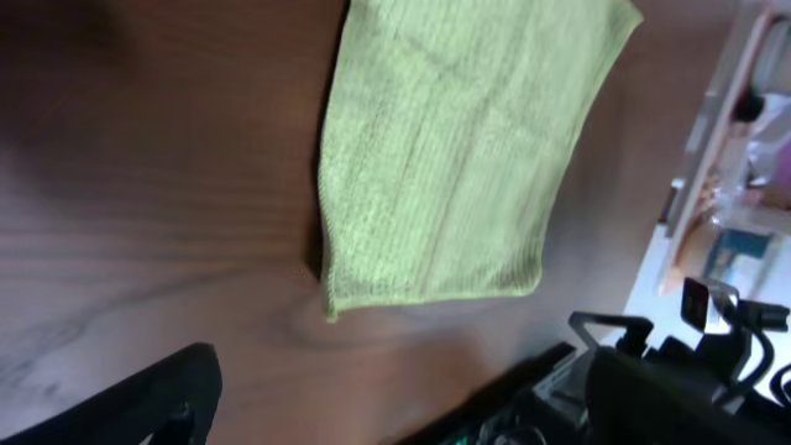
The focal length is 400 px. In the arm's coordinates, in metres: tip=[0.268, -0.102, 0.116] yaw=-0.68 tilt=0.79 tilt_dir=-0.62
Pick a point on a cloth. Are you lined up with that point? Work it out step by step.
Cloth: at (467, 79)
Where the gripper would land if lowered straight down: (195, 217)
Offset right in the picture ≈ 0.189 m
Offset up in the picture ≈ 0.050 m
Picture right, in the arm's axes = (cos(yaw), sin(yaw)) = (cos(-0.68), sin(-0.68)) = (0.778, -0.629)
Picture up, in the arm's axes = (-sin(yaw), cos(yaw)) = (0.629, 0.778)
Move = offset right × picture right + offset up × picture up = 0.189 × (0.778, -0.629) + 0.050 × (0.629, 0.778) = (0.178, -0.080) m
New position = tip + move = (0.268, -0.102) + (0.178, -0.080) = (0.446, -0.182) m
Distance to move = √(0.178² + (-0.080)²) = 0.195 m
Lined up (within 0.02 m)? 0.195 ≥ 0.02, so no
